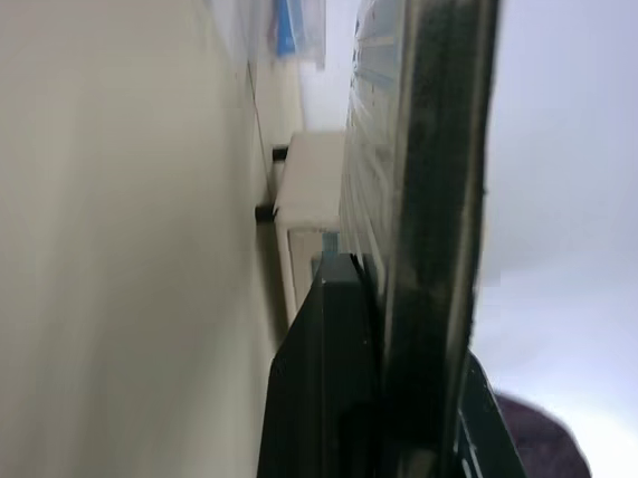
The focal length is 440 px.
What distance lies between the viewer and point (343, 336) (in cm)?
6.5

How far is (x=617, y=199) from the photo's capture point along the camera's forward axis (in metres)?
0.754

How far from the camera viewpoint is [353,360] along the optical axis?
63 mm

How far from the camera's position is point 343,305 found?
69mm

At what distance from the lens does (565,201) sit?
76.0cm

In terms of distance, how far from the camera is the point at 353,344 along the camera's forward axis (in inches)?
2.52

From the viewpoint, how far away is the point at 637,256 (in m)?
0.787
